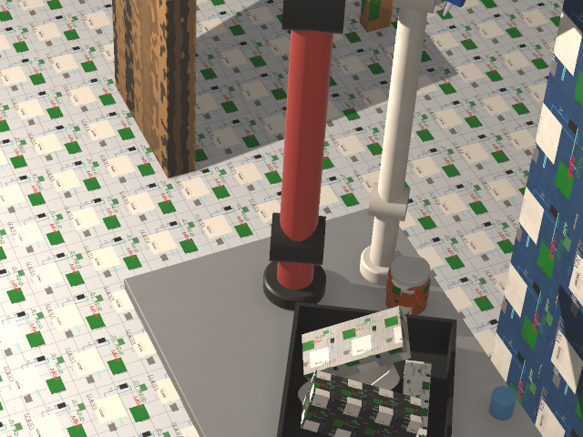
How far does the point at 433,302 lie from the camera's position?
3.182 m

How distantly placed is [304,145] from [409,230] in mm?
1490

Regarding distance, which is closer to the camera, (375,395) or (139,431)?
(375,395)

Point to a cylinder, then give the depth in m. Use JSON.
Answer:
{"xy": [502, 402], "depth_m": 2.958}

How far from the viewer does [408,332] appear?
10.110 ft

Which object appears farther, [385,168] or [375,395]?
[385,168]

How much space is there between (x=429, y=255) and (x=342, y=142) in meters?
0.473

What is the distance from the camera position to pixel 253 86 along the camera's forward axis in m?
4.713

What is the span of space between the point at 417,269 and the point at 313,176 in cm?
31.0

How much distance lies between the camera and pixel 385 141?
298.4 centimetres

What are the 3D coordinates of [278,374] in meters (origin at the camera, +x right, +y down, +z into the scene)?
(-0.024, 0.287, 3.039)

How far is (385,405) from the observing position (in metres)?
2.818

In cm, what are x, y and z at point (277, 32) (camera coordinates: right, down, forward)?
(-4.2, -55.1, 488.9)

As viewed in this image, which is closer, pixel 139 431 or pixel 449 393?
pixel 449 393

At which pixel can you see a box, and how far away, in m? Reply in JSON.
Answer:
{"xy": [358, 409], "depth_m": 2.798}

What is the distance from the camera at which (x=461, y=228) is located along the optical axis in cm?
434.7

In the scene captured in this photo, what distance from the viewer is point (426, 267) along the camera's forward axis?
3.111 metres

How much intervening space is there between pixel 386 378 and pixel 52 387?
1.241 m

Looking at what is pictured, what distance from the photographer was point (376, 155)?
4.532m
